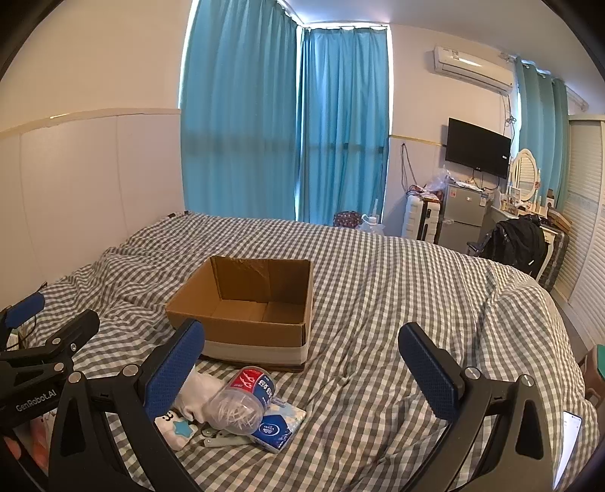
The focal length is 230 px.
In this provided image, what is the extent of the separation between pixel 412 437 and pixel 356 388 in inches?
4.50

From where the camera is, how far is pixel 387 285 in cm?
49.8

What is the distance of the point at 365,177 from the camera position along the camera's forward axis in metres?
2.235

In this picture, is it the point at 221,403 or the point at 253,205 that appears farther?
the point at 253,205

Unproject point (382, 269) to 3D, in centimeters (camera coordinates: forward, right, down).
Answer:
(55.9, 20.1, 3.8)

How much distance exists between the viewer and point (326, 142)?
2185mm

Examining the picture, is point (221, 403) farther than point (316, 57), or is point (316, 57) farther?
point (316, 57)

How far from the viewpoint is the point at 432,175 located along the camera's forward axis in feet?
6.175

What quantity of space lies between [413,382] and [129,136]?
1.044 metres

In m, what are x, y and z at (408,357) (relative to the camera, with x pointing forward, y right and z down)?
(0.091, 0.048, 0.047)

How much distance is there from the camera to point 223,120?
3.729 ft

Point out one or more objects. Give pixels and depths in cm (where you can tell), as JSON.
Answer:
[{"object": "suitcase", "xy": [420, 218], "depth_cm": 170.1}, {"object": "red label", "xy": [246, 380], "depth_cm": 25.3}, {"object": "fridge", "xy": [461, 220], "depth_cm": 160.5}, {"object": "blue tissue pack", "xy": [280, 430], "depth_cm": 22.4}, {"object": "black bag", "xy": [518, 246]}]

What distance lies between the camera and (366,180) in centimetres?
224.6

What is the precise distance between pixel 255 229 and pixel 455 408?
0.797 metres

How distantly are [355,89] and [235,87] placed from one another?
1367 millimetres

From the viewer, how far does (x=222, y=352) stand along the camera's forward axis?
31.7 cm

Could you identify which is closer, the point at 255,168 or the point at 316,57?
the point at 255,168

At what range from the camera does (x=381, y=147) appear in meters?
2.055
